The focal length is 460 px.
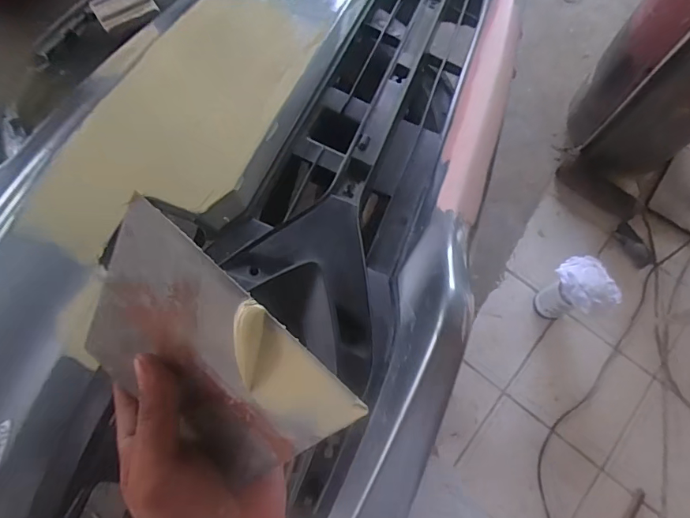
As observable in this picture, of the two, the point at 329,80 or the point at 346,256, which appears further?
the point at 329,80

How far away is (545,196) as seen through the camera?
150.5 centimetres

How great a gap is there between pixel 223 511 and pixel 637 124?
1496 millimetres

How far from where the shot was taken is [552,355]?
4.333 ft

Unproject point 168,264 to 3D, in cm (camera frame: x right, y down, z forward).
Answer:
(-8.3, 0.2, 21.7)

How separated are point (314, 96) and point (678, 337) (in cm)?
138.4

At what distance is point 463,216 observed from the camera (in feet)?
1.34

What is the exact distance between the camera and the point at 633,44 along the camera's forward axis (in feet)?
4.17

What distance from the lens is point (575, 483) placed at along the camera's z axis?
1.22 metres

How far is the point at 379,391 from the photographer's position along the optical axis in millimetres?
365

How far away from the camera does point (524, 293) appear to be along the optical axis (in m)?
1.38

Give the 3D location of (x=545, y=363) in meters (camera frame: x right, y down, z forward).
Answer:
(0.570, 0.298, 1.316)

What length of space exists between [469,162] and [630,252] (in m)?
1.26

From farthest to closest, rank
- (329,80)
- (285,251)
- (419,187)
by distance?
(329,80) → (419,187) → (285,251)

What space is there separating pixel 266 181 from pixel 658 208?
1.52m

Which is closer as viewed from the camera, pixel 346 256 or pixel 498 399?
pixel 346 256

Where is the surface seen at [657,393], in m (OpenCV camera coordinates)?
(0.884, 0.381, 1.308)

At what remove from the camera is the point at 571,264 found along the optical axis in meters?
1.19

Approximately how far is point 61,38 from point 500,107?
541 millimetres

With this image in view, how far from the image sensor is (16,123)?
1.682ft

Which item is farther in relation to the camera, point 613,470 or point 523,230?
point 523,230

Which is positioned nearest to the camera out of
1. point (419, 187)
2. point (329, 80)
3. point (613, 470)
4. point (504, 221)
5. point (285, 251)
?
point (285, 251)

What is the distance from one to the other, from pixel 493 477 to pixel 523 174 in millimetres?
922
